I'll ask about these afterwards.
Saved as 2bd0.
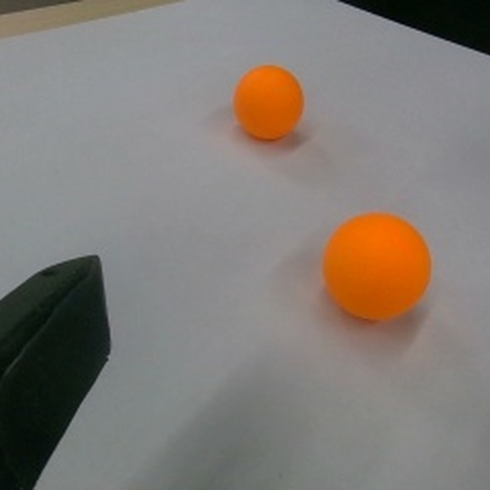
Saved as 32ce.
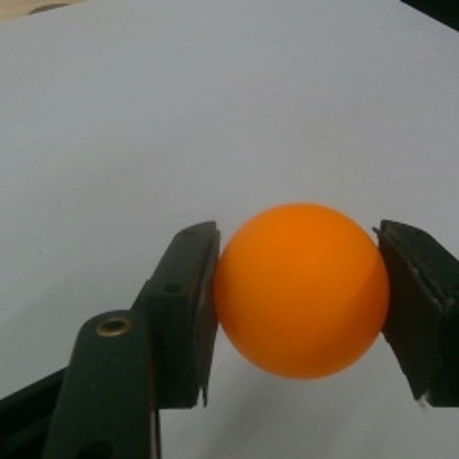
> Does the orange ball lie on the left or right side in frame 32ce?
right
